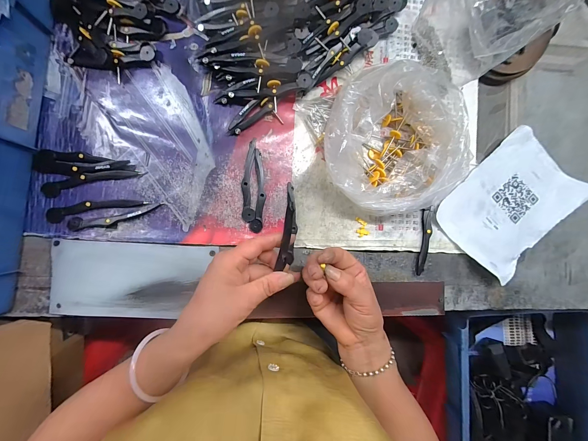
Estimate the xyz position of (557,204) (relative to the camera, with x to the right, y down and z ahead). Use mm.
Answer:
(391, -24, 380)

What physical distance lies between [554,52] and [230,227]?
0.57 metres

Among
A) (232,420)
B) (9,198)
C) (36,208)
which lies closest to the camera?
(232,420)

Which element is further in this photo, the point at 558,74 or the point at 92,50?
the point at 558,74

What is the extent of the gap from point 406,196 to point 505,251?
7.40 inches

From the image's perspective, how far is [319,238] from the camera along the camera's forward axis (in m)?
0.36

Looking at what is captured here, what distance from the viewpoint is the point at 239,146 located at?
0.35 m

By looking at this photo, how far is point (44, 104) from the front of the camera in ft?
1.06

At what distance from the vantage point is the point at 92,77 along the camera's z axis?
0.33 meters

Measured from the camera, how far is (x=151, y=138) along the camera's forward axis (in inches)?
13.35

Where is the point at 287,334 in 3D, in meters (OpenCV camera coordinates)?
(-0.009, 0.167, 0.374)

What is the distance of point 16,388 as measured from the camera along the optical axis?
31.0 centimetres

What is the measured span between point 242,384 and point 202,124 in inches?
12.27

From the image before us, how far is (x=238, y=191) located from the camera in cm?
35.1

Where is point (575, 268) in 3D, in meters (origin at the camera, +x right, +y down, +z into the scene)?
(0.438, 0.075, 0.398)

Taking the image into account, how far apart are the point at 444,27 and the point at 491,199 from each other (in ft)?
0.85

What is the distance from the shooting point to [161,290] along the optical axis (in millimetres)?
332

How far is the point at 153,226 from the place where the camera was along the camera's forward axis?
338mm

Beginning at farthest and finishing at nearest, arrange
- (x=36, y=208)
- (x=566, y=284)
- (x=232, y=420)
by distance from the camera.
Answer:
(x=566, y=284)
(x=36, y=208)
(x=232, y=420)

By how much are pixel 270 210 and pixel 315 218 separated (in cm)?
6.4

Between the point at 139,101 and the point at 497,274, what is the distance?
0.55 meters

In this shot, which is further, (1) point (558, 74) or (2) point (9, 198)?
(1) point (558, 74)
